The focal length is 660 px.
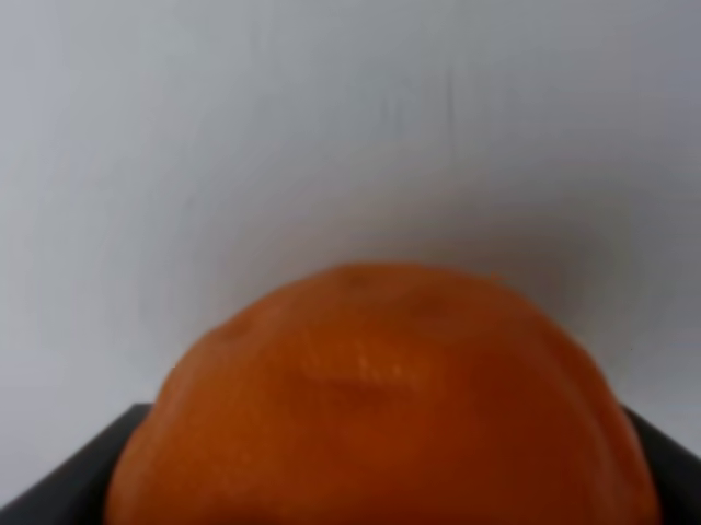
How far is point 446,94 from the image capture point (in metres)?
0.132

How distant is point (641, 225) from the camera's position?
0.459 ft

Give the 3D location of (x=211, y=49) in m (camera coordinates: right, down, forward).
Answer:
(-0.027, -0.043, 0.130)

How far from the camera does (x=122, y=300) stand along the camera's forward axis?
0.488 feet

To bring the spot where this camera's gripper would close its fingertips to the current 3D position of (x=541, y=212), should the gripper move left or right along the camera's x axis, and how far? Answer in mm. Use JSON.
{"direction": "right", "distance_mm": 36}

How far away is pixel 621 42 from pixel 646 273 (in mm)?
49

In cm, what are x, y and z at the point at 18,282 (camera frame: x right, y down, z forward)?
(-7.3, 0.3, 14.8)

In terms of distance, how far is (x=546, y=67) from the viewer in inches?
5.06

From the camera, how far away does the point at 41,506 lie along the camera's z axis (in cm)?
8.6

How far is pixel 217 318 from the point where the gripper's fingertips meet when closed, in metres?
0.049

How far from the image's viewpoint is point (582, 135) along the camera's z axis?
133 millimetres

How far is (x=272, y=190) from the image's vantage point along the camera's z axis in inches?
5.49

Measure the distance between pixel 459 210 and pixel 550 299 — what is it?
0.029m

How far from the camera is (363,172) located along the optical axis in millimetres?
138

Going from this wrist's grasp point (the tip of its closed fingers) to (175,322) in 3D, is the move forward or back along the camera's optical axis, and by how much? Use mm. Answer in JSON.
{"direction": "forward", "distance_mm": 30}

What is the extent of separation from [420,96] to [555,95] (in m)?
0.026

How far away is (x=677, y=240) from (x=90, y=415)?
0.139 m

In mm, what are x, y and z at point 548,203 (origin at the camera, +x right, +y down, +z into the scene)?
(42, -13, 139)

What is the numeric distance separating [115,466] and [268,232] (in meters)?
0.058

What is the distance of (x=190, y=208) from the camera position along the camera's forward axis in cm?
14.1

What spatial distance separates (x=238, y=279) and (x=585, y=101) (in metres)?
0.081

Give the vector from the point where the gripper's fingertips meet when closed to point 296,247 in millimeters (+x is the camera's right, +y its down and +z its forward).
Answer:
(-16, -35, 24)
